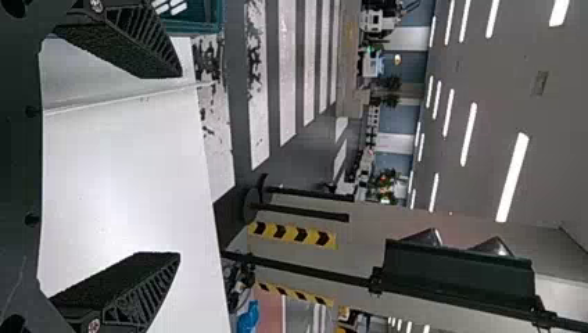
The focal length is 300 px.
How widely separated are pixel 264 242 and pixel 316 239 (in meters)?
0.506

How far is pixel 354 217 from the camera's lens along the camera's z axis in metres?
2.919

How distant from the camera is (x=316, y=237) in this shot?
2553 millimetres

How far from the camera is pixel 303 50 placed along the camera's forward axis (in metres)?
3.770

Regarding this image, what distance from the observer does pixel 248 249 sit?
2.805 metres

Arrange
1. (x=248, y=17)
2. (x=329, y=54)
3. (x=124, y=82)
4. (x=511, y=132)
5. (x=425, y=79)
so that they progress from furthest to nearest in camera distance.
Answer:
1. (x=425, y=79)
2. (x=329, y=54)
3. (x=511, y=132)
4. (x=248, y=17)
5. (x=124, y=82)

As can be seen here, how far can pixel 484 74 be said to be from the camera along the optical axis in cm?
532.0

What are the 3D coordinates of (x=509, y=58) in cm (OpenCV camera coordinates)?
(305.9, -150.9, 422.8)

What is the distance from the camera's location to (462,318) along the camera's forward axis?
2356 mm

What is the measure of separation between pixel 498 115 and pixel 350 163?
6085 millimetres

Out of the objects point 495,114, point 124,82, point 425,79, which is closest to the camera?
point 124,82

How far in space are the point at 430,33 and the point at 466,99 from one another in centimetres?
877.7

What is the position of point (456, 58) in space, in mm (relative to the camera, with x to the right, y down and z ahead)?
(4155, -2713, 7622)

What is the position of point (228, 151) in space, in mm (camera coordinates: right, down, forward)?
(-492, -98, 2244)

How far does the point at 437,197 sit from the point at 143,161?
854.3 centimetres

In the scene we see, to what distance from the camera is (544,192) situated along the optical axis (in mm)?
2974

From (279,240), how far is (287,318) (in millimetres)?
2279

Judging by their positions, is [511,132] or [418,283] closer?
[418,283]

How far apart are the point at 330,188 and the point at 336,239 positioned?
3.711 meters

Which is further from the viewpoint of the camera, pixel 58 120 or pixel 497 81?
pixel 497 81

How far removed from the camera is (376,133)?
1505.3cm

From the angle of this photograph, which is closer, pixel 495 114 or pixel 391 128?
pixel 495 114

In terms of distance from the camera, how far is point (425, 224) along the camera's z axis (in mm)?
2776
